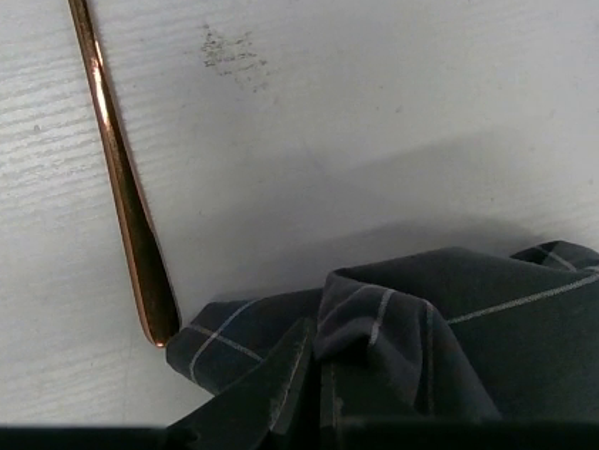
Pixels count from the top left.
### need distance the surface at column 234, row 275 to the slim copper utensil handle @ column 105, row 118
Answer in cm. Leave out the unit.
5.8

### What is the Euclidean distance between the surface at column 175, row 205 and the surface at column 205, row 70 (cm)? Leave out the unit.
4.0

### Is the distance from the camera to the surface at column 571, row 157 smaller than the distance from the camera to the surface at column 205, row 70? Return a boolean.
false

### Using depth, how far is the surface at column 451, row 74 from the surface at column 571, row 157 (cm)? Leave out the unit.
5.4

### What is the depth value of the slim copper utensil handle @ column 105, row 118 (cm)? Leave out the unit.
16.2

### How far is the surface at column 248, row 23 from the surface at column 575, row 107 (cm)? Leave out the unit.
11.3

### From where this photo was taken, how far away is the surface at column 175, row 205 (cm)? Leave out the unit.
17.1

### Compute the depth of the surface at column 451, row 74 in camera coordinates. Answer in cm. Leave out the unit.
17.9

